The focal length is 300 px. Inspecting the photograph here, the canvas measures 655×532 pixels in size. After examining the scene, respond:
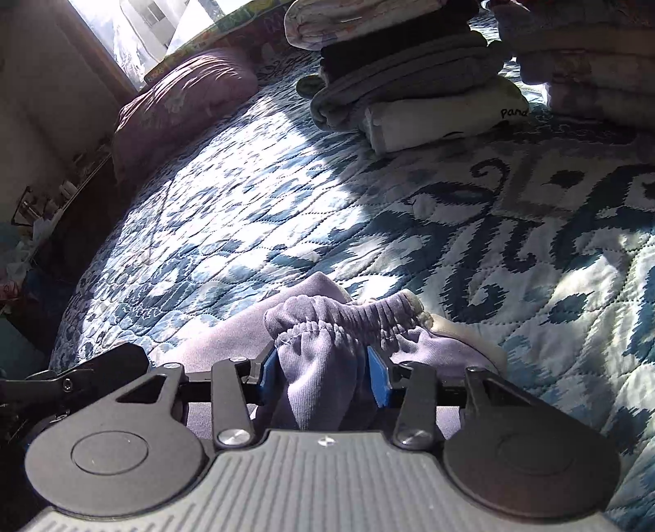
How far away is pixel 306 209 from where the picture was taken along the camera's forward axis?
1.108ft

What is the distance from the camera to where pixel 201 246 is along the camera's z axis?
0.401m

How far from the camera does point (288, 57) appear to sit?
122.5 cm

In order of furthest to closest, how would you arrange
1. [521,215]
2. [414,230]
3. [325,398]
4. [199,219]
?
[199,219] > [414,230] > [521,215] > [325,398]

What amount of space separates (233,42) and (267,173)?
131.2 centimetres

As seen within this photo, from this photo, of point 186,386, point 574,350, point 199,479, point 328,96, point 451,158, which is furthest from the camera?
point 328,96

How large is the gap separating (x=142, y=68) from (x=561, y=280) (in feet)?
6.291

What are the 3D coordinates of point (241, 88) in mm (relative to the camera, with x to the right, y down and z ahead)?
(-313, -709, 963)

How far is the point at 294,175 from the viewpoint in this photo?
395 mm

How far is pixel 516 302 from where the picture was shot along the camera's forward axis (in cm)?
17.0

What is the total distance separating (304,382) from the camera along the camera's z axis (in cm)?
11.4

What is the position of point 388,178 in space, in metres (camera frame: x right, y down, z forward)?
(0.067, -0.103, 0.304)

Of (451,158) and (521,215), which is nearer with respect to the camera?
(521,215)

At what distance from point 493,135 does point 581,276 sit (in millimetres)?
194

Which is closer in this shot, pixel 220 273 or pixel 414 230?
pixel 414 230

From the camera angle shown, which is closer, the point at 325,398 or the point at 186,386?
the point at 186,386

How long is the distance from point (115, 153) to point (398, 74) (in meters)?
1.233

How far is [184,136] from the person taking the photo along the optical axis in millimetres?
1006

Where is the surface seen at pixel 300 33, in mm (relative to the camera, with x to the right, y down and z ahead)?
(-29, -293, 281)

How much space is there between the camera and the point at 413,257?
0.759 ft

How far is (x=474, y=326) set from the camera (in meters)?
0.178

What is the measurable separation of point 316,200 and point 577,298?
0.912 feet

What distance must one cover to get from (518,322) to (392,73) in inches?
11.12
